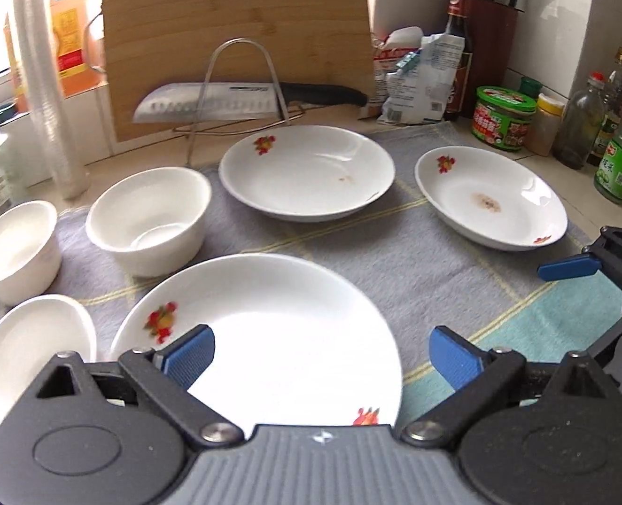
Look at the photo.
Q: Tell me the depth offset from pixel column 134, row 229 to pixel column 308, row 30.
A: by 8.6 centimetres
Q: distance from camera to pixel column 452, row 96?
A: 50.6 centimetres from the camera.
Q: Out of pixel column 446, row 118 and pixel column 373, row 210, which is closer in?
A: Closer: pixel column 373, row 210
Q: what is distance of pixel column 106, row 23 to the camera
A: 28.3 centimetres, roughly.
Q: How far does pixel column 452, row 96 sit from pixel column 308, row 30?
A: 26.8 centimetres or so.
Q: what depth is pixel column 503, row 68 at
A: The camera is 51.8 centimetres from pixel column 503, row 68.
